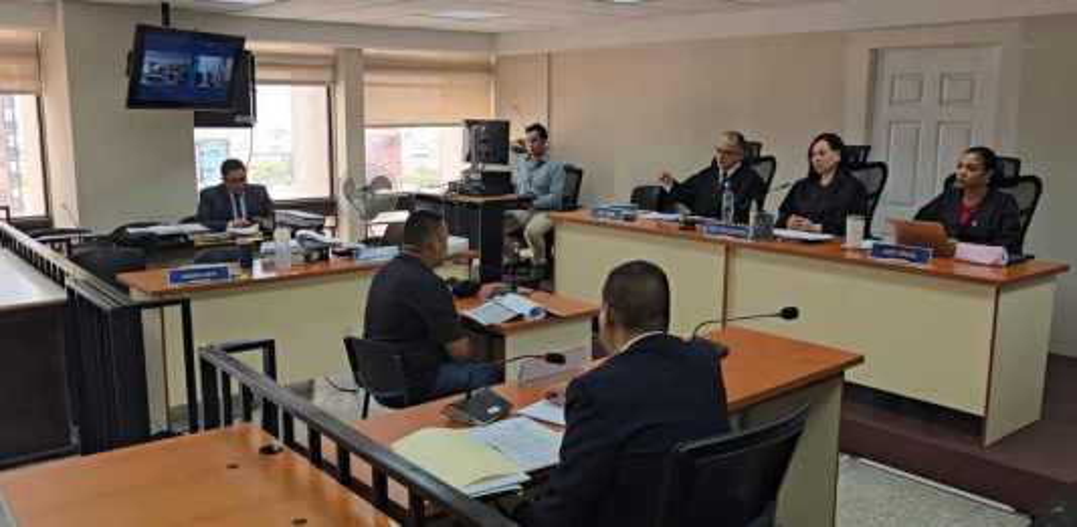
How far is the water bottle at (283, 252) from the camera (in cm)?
458.2
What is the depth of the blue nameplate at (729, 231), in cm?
505.7
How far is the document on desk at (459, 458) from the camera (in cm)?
205.7
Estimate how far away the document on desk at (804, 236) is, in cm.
484.4
